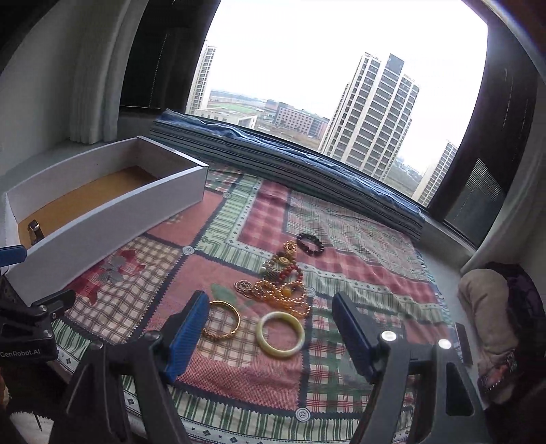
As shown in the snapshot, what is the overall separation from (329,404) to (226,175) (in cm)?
67.2

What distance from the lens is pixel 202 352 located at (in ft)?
0.803

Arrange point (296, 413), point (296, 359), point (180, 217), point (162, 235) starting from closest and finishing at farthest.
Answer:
point (296, 413) < point (296, 359) < point (162, 235) < point (180, 217)

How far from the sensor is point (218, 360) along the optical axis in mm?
242

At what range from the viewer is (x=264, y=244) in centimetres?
47.3

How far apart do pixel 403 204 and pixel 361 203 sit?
20.2cm

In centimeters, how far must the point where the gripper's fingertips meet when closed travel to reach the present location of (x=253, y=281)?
25.7

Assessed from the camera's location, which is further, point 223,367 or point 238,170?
point 238,170

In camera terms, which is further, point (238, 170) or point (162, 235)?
point (238, 170)

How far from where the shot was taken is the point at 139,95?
2.422 feet

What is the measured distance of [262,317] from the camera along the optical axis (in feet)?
1.038

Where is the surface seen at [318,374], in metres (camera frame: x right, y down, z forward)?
(0.075, 0.210, 0.263)

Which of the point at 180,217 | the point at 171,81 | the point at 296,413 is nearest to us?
the point at 296,413

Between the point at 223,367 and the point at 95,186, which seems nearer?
the point at 223,367

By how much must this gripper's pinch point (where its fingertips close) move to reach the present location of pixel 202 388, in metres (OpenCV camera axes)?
(-0.085, 0.154, 0.074)

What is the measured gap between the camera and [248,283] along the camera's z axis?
1.220 ft

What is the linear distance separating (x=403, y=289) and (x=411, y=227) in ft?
1.263

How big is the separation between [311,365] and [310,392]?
4.5 centimetres

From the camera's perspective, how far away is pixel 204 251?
39.6cm

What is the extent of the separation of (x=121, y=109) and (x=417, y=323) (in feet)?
4.943

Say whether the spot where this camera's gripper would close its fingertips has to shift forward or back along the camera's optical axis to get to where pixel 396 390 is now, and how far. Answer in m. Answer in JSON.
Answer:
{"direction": "back", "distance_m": 0.086}

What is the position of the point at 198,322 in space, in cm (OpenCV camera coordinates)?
(-3.6, 4.3, 9.5)

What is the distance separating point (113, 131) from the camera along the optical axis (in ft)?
2.228

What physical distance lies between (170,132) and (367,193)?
804mm

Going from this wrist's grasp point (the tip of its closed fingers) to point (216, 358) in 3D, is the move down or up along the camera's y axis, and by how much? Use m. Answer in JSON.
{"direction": "down", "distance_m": 0.129}

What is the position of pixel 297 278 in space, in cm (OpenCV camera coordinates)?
(5.6, 8.5, 41.4)

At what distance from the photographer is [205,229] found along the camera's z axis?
1.479ft
